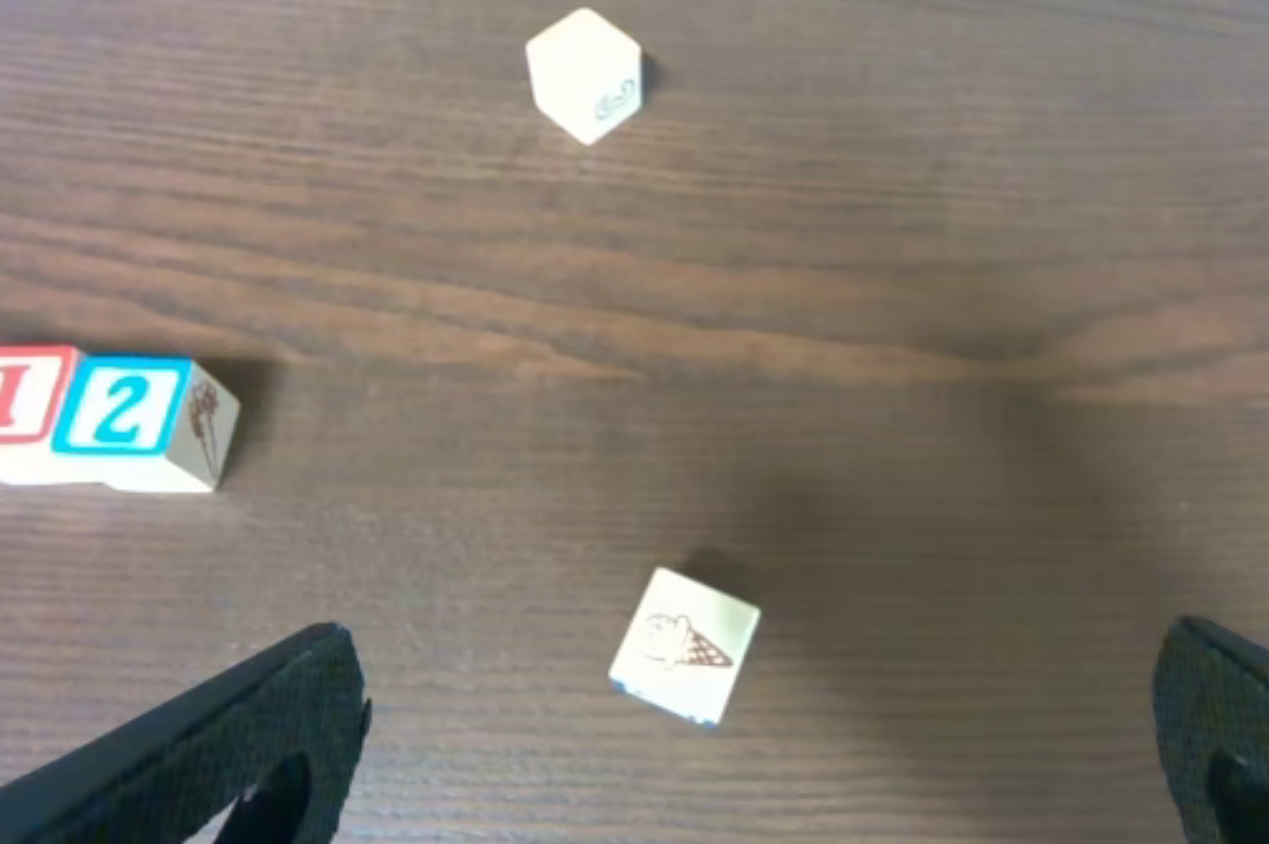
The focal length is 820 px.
Determine whether the block at (x=689, y=634) is narrower than 6 centimetres.
Answer: yes
